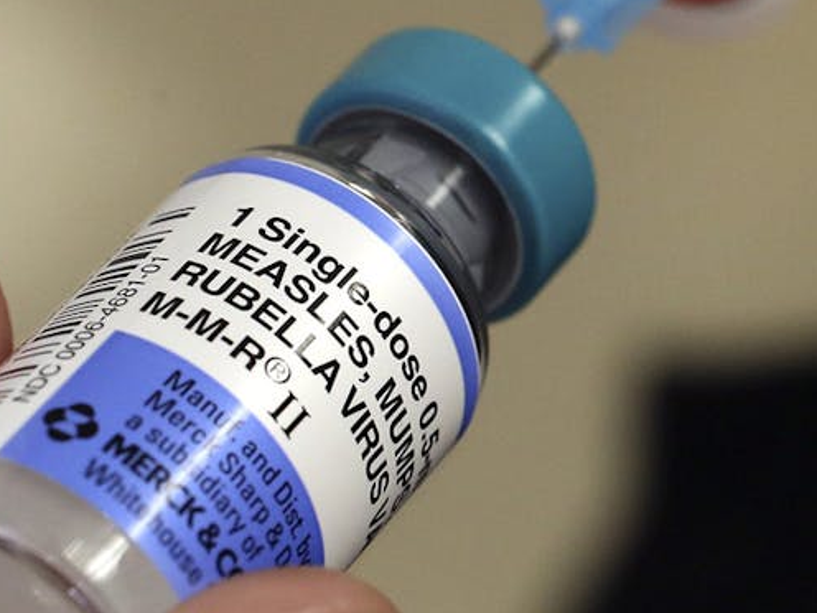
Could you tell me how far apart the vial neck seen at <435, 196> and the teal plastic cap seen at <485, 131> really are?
It comes to 0.5 cm.
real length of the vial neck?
Around 1.2 cm long.
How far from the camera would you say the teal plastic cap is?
Estimated at 12.5 cm.
